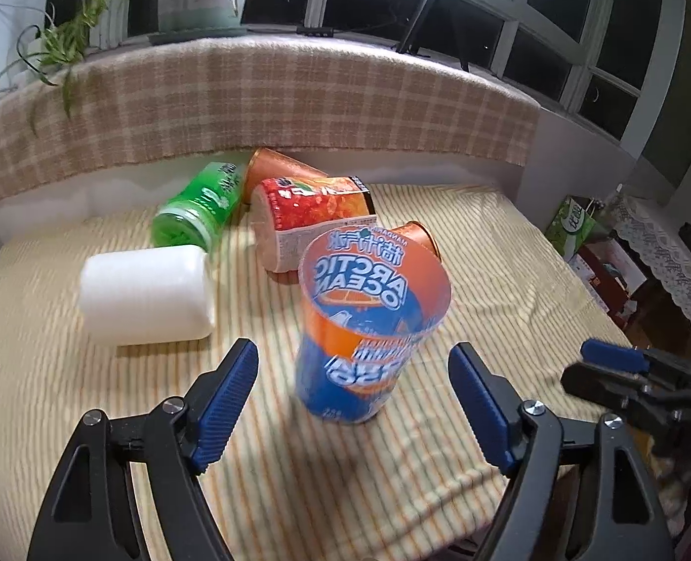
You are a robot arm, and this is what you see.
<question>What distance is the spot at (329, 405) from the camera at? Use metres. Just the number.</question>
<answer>0.168</answer>
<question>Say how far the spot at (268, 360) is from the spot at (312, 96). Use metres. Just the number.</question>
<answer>0.282</answer>
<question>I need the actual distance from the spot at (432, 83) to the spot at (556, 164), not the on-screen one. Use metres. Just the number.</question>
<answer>0.408</answer>
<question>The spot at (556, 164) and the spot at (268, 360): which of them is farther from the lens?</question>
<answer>spot at (556, 164)</answer>
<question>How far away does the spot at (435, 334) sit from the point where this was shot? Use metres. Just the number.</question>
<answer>0.265</answer>
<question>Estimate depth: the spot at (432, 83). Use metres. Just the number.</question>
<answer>0.324</answer>
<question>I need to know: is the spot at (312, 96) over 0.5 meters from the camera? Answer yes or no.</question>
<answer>no</answer>
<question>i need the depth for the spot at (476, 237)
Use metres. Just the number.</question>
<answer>0.376</answer>
